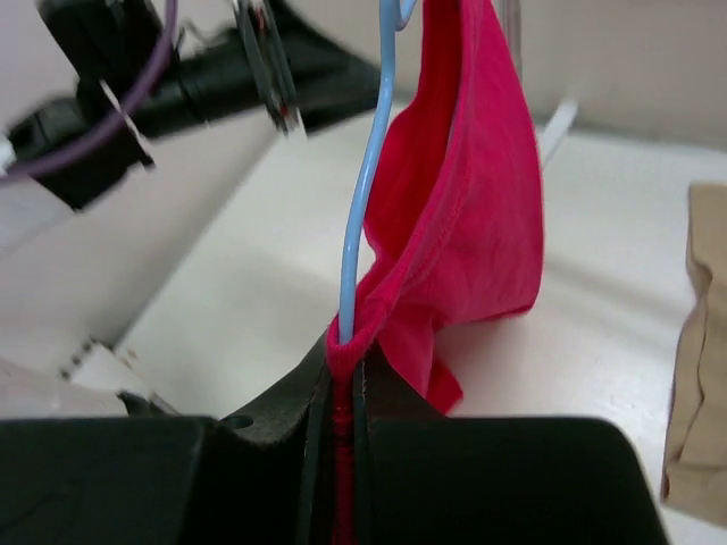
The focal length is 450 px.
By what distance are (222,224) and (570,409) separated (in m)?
0.70

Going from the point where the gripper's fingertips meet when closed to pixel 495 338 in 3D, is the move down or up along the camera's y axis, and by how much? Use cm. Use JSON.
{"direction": "down", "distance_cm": 6.6}

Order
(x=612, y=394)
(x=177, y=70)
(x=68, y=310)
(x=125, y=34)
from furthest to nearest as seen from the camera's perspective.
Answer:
(x=68, y=310) > (x=612, y=394) > (x=177, y=70) > (x=125, y=34)

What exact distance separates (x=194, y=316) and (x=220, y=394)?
0.557ft

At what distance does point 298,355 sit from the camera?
2.281ft

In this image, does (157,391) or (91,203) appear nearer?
(91,203)

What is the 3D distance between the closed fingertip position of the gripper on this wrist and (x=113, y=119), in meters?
0.28

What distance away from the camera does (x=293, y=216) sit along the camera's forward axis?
0.84m

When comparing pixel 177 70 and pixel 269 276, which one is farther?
pixel 269 276

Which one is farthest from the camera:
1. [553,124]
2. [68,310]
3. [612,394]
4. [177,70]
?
[68,310]

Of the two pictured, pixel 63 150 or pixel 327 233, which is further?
pixel 327 233

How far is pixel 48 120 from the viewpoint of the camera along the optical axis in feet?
1.08

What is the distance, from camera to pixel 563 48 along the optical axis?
0.65 metres

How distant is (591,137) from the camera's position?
2.336 ft

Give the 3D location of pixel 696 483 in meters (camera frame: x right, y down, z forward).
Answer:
(0.340, 0.213, 0.457)

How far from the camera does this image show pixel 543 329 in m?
0.59

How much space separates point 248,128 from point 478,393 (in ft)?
2.34

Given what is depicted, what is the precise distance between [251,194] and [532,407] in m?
0.66

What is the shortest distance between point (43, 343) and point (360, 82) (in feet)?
2.58

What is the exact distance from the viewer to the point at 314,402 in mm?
84

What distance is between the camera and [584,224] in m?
0.64

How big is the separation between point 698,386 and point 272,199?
732mm

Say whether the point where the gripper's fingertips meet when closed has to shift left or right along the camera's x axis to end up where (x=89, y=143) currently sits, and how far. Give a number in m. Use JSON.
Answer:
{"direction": "left", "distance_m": 0.192}

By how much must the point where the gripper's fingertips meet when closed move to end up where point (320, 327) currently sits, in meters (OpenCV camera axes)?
(-0.065, 0.062, 0.556)

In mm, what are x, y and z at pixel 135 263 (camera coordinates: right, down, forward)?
(-453, -23, 878)

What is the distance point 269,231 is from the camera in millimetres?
845

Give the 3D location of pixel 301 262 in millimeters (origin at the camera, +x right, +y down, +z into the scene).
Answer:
(-111, -22, 782)
